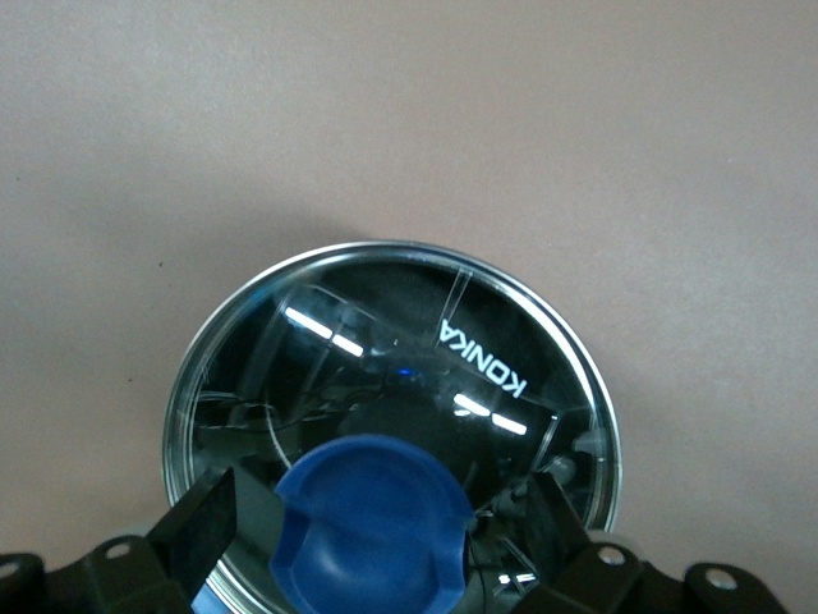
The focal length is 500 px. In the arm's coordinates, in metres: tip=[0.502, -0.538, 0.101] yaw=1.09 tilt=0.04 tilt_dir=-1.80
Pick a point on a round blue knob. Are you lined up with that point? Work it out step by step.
Round blue knob: pixel (373, 530)
Going straight down, the gripper lands at: (381, 499)
Error right in the picture ≈ -0.002 m
Error up in the picture ≈ -0.005 m
Picture right, in the arm's axes = (cos(yaw), sin(yaw)) = (cos(1.09), sin(1.09)) = (0.462, 0.887)
Picture up, in the arm's axes = (-sin(yaw), cos(yaw)) = (-0.887, 0.462)
Move = error right × picture right + error up × picture up = -0.002 × (0.462, 0.887) + (-0.005) × (-0.887, 0.462) = (0.004, -0.004) m
Goal = tip + move = (0.502, -0.538) + (0.004, -0.004) = (0.506, -0.542) m
Distance to move = √(0.004² + (-0.004)²) = 0.006 m
Lined up (within 0.02 m)? 0.006 < 0.02, so yes
